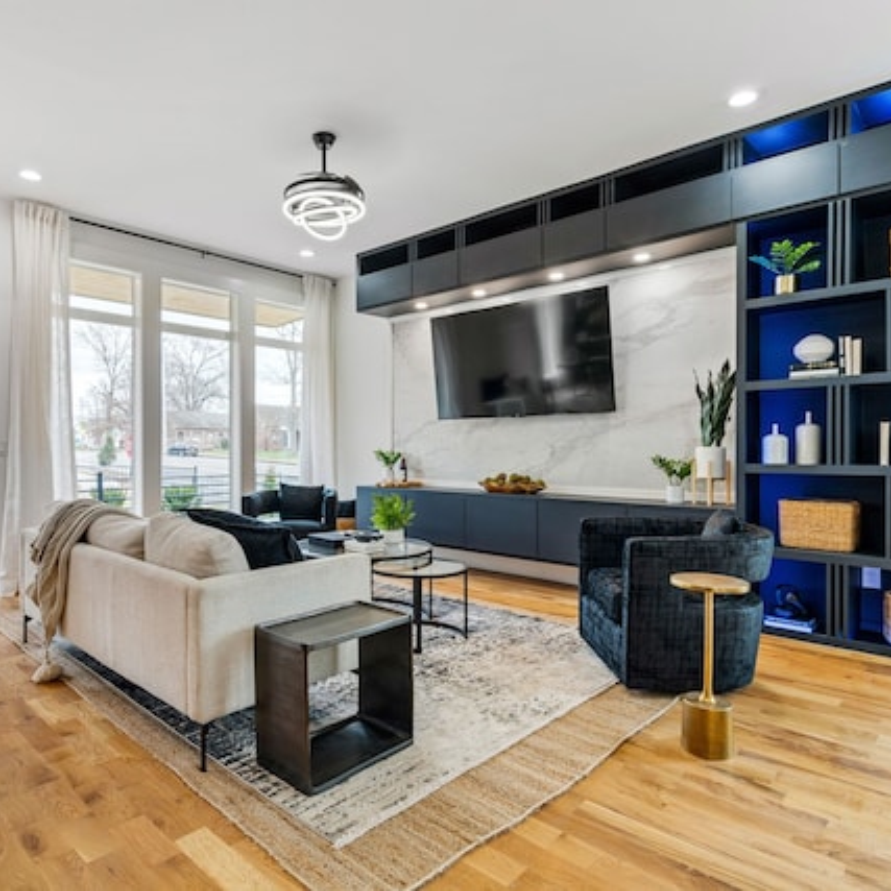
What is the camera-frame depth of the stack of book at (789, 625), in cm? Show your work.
Opposite edges: (763, 622), (815, 627)
Actual span parallel to the image plane ~ 31.4 cm
Span in pixels = sqrt((815 - 763)**2 + (627 - 622)**2) = 52 px
Focal length ~ 640 px
Distance from the camera = focal length * actual span / span in pixels = 640 * 31.4 / 52 = 386.5 cm
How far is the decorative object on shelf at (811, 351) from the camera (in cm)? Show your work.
Opposite edges: (792, 349), (834, 349)
Actual span parallel to the image plane ~ 25.5 cm
Span in pixels = 834 - 792 = 42 px
Distance from the camera = focal length * actual span / span in pixels = 640 * 25.5 / 42 = 388.6 cm
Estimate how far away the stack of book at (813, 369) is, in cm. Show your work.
Opposite edges: (788, 374), (839, 368)
Actual span parallel to the image plane ~ 30.9 cm
Span in pixels = sqrt((839 - 788)**2 + (374 - 368)**2) = 51 px
Distance from the camera = focal length * actual span / span in pixels = 640 * 30.9 / 51 = 387.8 cm
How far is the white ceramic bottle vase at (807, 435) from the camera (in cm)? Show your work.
Opposite edges: (808, 411), (807, 466)
Actual span parallel to the image plane ~ 33.1 cm
Span in pixels = sqrt((808 - 807)**2 + (466 - 411)**2) = 55 px
Distance from the camera = focal length * actual span / span in pixels = 640 * 33.1 / 55 = 385.2 cm
